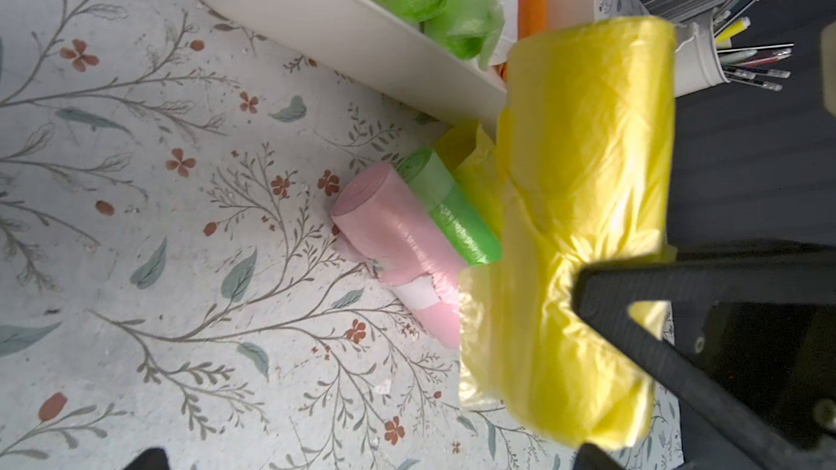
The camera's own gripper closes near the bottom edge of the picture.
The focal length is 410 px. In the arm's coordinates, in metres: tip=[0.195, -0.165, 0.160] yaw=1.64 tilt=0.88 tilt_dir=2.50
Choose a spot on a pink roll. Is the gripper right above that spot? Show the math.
Pink roll: at (382, 220)
Where the gripper would land: (191, 379)
Error right in the image ≈ 0.091 m
Error up in the image ≈ 0.081 m
Image right, in the arm's axes = (cos(yaw), sin(yaw)) = (cos(1.64), sin(1.64)) = (-0.069, 0.998)
Image up, in the arm's axes = (-sin(yaw), cos(yaw)) = (-0.998, -0.069)
Move = error right * image right + error up * image up = 0.091 * (-0.069, 0.998) + 0.081 * (-0.998, -0.069) = (-0.087, 0.085) m
Target = tip + move = (0.195, -0.165) + (-0.087, 0.085) = (0.108, -0.080) m
Length of the move = sqrt((-0.087)^2 + 0.085^2) = 0.122 m
Lined up (within 0.02 m)? 0.122 >= 0.02, so no
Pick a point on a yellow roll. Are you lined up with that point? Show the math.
Yellow roll: at (587, 124)
Where the gripper would land: (191, 379)
Error right in the image ≈ 0.060 m
Error up in the image ≈ 0.084 m
Image right, in the arm's axes = (cos(yaw), sin(yaw)) = (cos(1.64), sin(1.64)) = (-0.069, 0.998)
Image up, in the arm's axes = (-sin(yaw), cos(yaw)) = (-0.998, -0.069)
Move = error right * image right + error up * image up = 0.060 * (-0.069, 0.998) + 0.084 * (-0.998, -0.069) = (-0.088, 0.054) m
Target = tip + move = (0.195, -0.165) + (-0.088, 0.054) = (0.107, -0.111) m
Length of the move = sqrt((-0.088)^2 + 0.054^2) = 0.103 m
Lined up (within 0.02 m)? 0.103 >= 0.02, so no
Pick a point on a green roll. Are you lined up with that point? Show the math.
Green roll: at (422, 170)
Where the gripper would land: (191, 379)
Error right in the image ≈ 0.133 m
Error up in the image ≈ 0.120 m
Image right, in the arm's axes = (cos(yaw), sin(yaw)) = (cos(1.64), sin(1.64)) = (-0.069, 0.998)
Image up, in the arm's axes = (-sin(yaw), cos(yaw)) = (-0.998, -0.069)
Move = error right * image right + error up * image up = 0.133 * (-0.069, 0.998) + 0.120 * (-0.998, -0.069) = (-0.129, 0.124) m
Target = tip + move = (0.195, -0.165) + (-0.129, 0.124) = (0.066, -0.041) m
Length of the move = sqrt((-0.129)^2 + 0.124^2) = 0.179 m
Lined up (within 0.02 m)? 0.179 >= 0.02, so no
